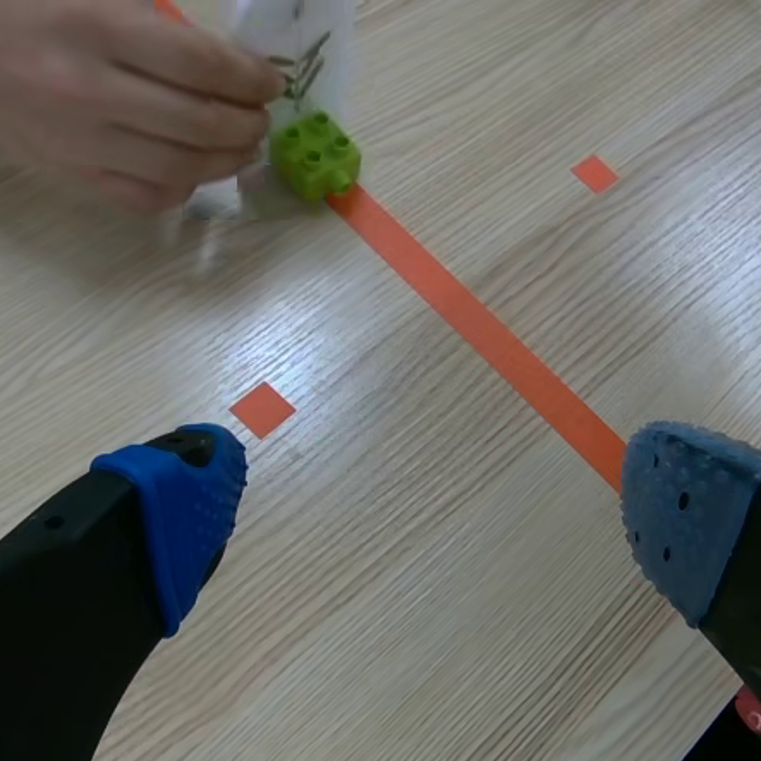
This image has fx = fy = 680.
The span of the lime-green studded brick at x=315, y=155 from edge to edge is 3.4 centimeters.
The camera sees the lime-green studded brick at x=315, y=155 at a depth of 31.3 centimeters.
